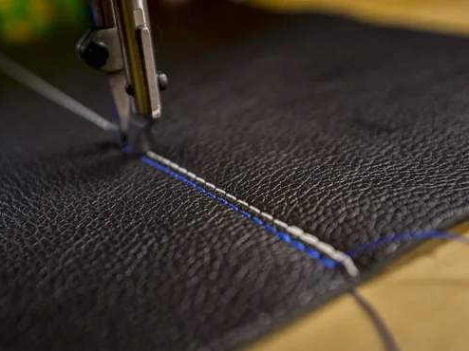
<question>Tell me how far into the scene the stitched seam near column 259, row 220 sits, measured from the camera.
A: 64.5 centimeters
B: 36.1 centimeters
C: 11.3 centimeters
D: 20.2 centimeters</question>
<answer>D: 20.2 centimeters</answer>
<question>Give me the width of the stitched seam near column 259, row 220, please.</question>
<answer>0.3 centimeters</answer>
